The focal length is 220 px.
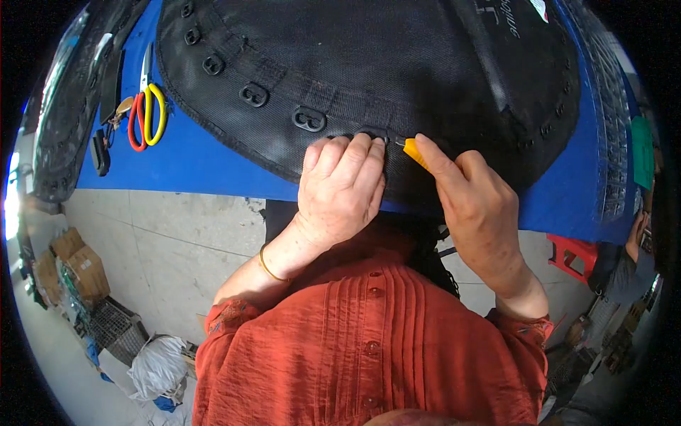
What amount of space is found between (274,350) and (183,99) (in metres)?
0.343

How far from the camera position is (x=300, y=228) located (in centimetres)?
26.3

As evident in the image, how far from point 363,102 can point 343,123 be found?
0.035 metres

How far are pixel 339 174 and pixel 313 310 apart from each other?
135mm

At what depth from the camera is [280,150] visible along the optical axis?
246 millimetres

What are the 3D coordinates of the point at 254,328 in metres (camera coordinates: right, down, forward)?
(-0.083, 0.107, 0.187)

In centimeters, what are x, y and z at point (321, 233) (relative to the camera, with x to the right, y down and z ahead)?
(-1.8, 1.3, 25.0)

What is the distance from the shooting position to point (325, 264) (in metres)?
0.332

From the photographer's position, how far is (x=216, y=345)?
188 millimetres

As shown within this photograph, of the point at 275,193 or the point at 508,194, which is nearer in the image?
the point at 508,194

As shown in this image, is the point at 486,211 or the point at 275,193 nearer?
the point at 486,211

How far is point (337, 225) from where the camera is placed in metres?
0.233

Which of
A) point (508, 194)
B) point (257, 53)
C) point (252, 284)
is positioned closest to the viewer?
point (508, 194)

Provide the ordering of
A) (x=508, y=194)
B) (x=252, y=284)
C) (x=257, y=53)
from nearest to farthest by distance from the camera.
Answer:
(x=508, y=194) → (x=257, y=53) → (x=252, y=284)

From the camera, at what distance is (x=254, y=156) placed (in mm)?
248

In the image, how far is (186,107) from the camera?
220 millimetres

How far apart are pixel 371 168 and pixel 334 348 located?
17.5cm

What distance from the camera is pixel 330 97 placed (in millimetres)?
222

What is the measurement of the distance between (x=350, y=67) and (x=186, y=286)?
1.584 meters

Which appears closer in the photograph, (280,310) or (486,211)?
(486,211)

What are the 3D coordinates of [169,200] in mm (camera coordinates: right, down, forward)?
(-1008, -130, 1005)

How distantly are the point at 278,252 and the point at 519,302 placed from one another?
33.5 centimetres

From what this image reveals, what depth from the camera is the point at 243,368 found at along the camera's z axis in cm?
15.5
